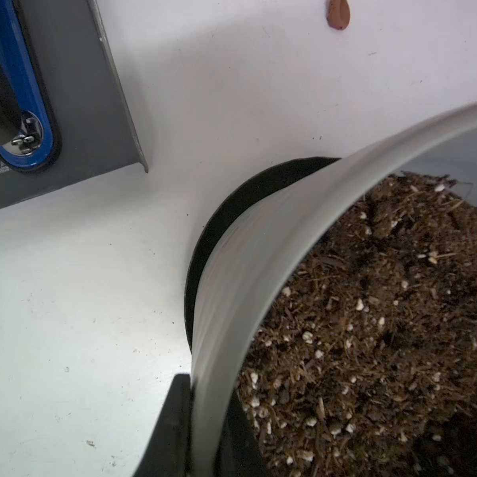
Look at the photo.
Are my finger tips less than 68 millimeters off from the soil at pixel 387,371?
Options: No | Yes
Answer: No
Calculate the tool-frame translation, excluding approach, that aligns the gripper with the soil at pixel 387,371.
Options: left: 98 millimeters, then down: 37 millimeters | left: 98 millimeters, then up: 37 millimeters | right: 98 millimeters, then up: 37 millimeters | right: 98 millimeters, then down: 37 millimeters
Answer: right: 98 millimeters, then down: 37 millimeters
